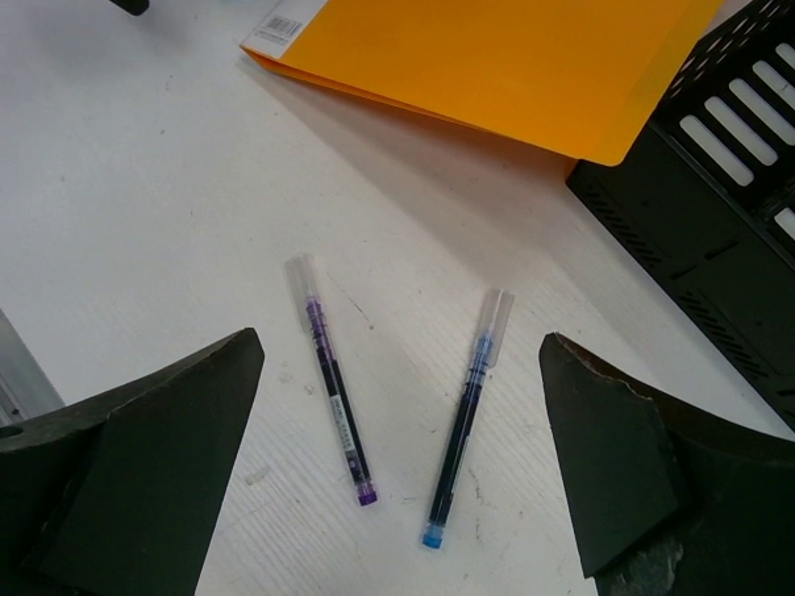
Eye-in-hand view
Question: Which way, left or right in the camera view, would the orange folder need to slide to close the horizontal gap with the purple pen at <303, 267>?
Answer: Left

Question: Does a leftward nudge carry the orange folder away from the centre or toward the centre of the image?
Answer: Toward the centre

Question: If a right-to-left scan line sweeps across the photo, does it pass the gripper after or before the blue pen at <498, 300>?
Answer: After

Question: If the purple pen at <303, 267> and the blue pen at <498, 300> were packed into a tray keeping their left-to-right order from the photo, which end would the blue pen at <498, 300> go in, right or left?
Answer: Right

